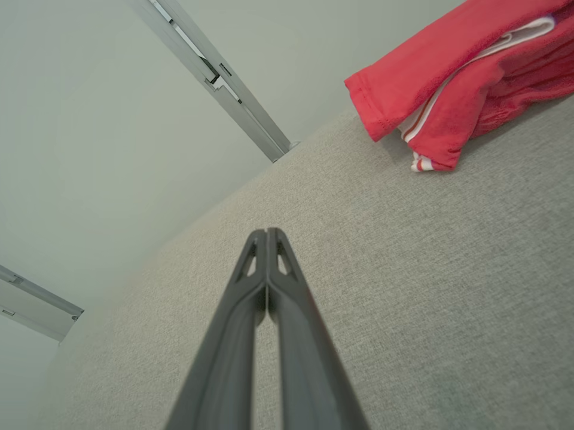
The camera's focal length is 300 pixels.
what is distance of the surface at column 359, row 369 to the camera 18.0 centimeters.
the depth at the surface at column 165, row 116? 70.4 centimeters.
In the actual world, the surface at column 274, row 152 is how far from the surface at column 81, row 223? 63.6 centimeters.
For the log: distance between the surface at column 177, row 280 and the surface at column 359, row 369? 28.0 centimeters.
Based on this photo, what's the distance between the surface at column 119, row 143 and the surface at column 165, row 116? 14.8 centimeters.
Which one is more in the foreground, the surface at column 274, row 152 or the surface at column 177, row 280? The surface at column 177, row 280.
